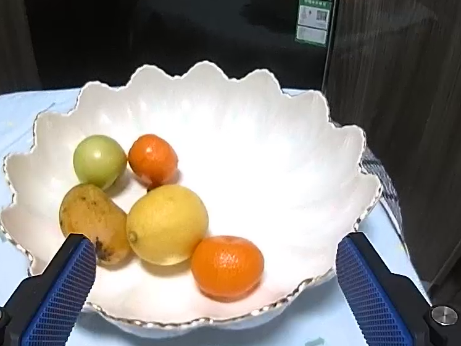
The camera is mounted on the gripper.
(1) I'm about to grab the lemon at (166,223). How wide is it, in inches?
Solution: It measures about 1.9 in.
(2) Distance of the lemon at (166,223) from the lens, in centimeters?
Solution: About 23.6 cm.
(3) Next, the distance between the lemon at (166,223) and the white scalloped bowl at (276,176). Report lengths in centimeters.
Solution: 13.5 cm or so.
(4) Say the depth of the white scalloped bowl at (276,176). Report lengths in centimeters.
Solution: Approximately 33.9 cm.
